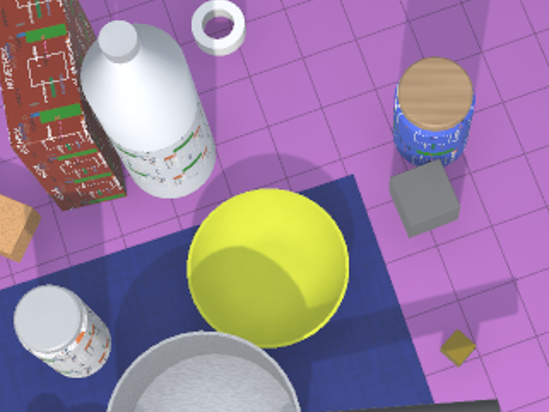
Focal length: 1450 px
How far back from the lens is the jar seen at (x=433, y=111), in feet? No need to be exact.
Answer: 4 ft.
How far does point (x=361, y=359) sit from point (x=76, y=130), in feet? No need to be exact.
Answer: 1 ft.
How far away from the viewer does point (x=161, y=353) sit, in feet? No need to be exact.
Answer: 4 ft.
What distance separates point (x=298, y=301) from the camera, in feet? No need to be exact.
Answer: 4 ft.
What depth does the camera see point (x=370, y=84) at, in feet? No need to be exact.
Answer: 5 ft.
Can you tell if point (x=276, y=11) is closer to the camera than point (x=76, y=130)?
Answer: No.
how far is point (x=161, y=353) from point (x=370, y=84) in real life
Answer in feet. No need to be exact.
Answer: 1 ft.
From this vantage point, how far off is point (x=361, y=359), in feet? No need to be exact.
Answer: 4 ft.
